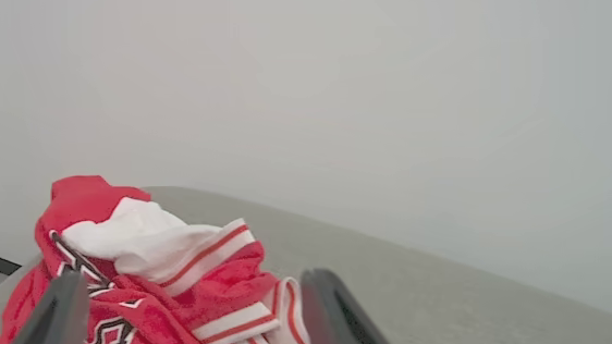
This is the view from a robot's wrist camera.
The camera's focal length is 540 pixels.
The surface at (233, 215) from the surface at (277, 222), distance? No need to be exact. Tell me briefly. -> roughly 45 millimetres
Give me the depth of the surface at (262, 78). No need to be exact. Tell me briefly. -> Depth: 672 millimetres.
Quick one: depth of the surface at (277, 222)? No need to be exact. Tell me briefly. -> Maybe 551 millimetres.
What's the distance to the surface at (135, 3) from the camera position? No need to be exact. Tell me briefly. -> Roughly 650 millimetres from the viewpoint.
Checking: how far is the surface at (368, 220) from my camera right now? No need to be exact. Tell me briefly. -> The depth is 721 millimetres.
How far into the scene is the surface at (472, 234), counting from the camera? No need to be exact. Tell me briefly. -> It's 715 millimetres away.
